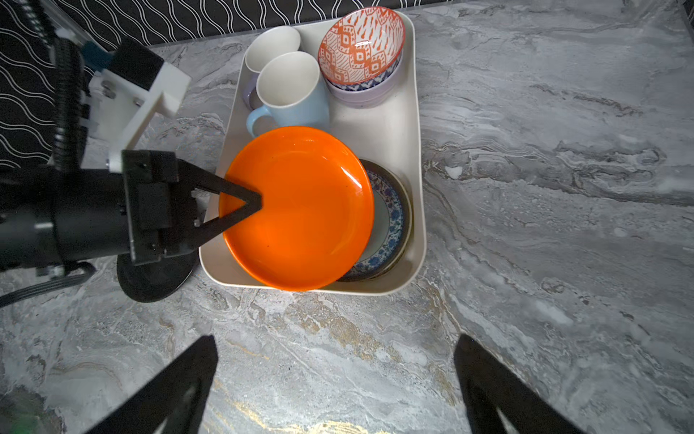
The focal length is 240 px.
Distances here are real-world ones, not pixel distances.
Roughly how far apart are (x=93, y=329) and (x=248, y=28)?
0.61 m

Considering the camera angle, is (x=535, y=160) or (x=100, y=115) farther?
(x=535, y=160)

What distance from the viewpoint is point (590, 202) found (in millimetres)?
281

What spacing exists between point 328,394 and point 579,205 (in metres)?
0.35

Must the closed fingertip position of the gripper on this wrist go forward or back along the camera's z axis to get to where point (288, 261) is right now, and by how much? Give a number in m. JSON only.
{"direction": "forward", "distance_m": 0.135}

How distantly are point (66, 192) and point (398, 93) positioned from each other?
0.39m

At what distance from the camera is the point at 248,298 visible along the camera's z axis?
1.094 ft

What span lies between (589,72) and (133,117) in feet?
1.73

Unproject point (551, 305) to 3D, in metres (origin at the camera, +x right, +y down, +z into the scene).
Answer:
(0.231, 0.095, 0.258)

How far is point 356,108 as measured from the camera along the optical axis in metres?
0.37

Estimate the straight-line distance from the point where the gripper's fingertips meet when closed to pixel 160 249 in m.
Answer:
0.13

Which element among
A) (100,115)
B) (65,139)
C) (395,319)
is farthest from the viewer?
(395,319)

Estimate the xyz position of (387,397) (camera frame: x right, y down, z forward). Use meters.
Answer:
(0.058, 0.190, 0.263)

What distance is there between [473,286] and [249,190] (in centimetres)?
26.4

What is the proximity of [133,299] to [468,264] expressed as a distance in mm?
455

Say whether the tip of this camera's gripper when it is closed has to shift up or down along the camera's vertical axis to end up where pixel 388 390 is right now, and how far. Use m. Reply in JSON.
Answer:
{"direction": "down", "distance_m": 0.134}

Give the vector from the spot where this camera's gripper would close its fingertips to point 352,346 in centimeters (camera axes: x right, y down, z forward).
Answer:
(2.2, 10.0, 19.2)

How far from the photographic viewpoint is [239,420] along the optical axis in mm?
287

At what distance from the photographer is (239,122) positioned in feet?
1.17

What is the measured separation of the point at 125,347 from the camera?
0.35 metres

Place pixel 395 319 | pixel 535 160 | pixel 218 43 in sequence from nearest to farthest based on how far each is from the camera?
pixel 395 319 → pixel 535 160 → pixel 218 43

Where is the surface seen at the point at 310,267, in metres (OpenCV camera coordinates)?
(-0.023, 0.051, 0.230)

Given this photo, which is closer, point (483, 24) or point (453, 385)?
point (453, 385)

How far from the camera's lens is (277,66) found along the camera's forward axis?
315 millimetres

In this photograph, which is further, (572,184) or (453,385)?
(572,184)

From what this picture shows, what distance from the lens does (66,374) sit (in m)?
0.35

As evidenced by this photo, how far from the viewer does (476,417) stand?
3.18 inches
